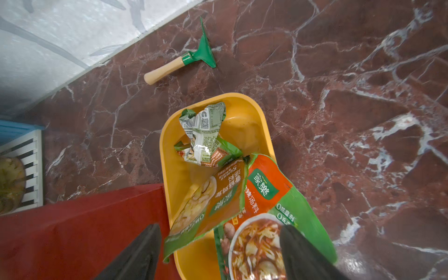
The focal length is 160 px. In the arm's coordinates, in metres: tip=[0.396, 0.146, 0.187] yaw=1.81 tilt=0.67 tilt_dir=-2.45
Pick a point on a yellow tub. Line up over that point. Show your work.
Yellow tub: at (244, 98)
Spot straight below the gripper: (235, 210)
Offset right in the image ≈ -0.003 m
Offset up in the image ≈ 0.119 m
Image right, in the arm's axes = (cos(yaw), sin(yaw)) = (cos(1.81), sin(1.81)) = (-0.237, 0.972)
Image up, in the arm's axes = (-sin(yaw), cos(yaw)) = (-0.972, -0.237)
Move = offset right * image right + offset up * image up = -0.003 * (-0.237, 0.972) + 0.119 * (-0.972, -0.237) = (-0.115, -0.031) m
Goal = tip + move = (0.396, 0.146) + (-0.115, -0.031) = (0.281, 0.115) m
Distance to move = sqrt((-0.115)^2 + (-0.031)^2) = 0.119 m
Lined up before the move (within 0.02 m)? 0.119 >= 0.02, so no
